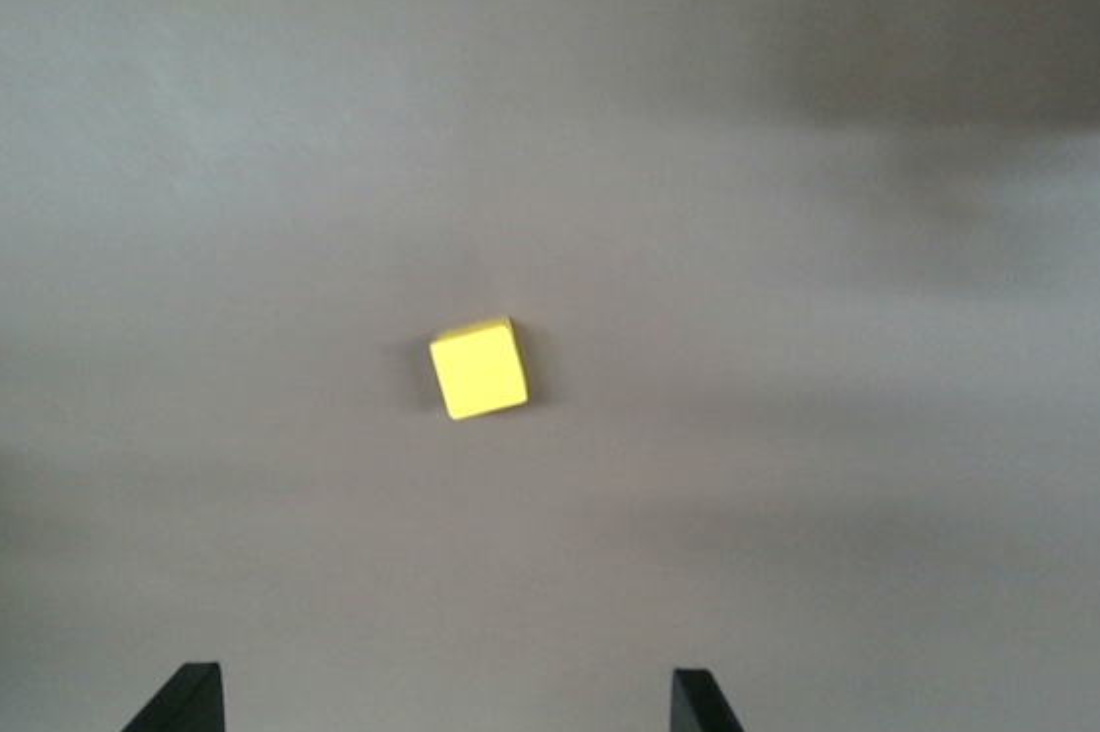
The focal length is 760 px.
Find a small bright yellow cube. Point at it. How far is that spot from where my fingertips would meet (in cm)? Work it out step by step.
Where the fingertips would meet: pixel (454, 687), depth ≈ 16.4 cm
Small bright yellow cube: pixel (481, 372), depth ≈ 47.0 cm
Ahead = object depth - fingertip depth = 47.0 - 16.4 = 30.6 cm
Right of the fingertips ≈ -0.4 cm
Down from the fingertips ≈ -8.3 cm
Distance = sqrt(ahead^2 + right^2 + down^2) = sqrt(30.6^2 + (-0.4)^2 + (-8.3)^2) = 31.7 cm
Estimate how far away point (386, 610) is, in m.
0.563
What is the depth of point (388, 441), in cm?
53.3
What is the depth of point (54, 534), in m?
0.560
